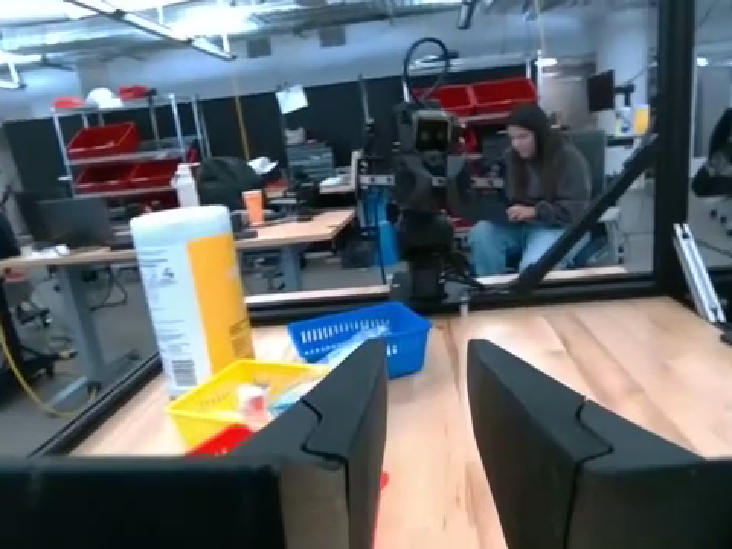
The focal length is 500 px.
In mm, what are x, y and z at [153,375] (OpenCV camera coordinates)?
(-276, 132, 649)

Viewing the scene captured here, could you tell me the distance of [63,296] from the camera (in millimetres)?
2647

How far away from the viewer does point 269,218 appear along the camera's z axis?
263.4cm

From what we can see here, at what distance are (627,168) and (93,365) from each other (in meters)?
2.859

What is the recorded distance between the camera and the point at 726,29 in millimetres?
3523

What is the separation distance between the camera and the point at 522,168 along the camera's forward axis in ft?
7.791

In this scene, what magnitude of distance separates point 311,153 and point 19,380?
7.725 ft

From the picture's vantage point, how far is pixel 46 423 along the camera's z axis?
7.858ft

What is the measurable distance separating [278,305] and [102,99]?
4.039 metres

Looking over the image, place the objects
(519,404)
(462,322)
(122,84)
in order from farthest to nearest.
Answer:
(122,84) > (462,322) > (519,404)

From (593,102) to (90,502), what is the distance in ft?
13.085

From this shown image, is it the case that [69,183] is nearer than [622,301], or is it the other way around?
[622,301]

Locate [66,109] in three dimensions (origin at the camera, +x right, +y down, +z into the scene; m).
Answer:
(-2.404, -1.329, 4.032)

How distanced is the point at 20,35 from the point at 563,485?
5281 mm

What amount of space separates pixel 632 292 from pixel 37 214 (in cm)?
285.0

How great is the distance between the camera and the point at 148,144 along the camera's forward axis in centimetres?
414.1

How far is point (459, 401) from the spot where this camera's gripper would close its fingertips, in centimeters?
41.2

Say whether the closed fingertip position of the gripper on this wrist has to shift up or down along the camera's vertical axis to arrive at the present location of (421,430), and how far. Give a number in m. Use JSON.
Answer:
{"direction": "down", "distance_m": 0.126}

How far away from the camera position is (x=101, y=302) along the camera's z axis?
3827 millimetres

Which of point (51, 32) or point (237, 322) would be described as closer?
point (237, 322)

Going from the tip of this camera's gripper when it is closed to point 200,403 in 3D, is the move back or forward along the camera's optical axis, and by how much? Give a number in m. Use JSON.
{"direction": "forward", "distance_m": 0.360}

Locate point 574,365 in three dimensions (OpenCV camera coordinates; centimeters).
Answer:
(23.5, 10.2, 54.5)

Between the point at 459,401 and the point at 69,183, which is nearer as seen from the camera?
the point at 459,401

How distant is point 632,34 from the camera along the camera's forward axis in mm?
3811

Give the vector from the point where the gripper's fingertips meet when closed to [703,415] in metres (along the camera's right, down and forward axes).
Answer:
(0.286, 0.105, 0.314)

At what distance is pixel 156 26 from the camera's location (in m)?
3.816

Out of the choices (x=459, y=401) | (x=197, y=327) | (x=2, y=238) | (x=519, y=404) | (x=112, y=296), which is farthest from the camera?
(x=112, y=296)
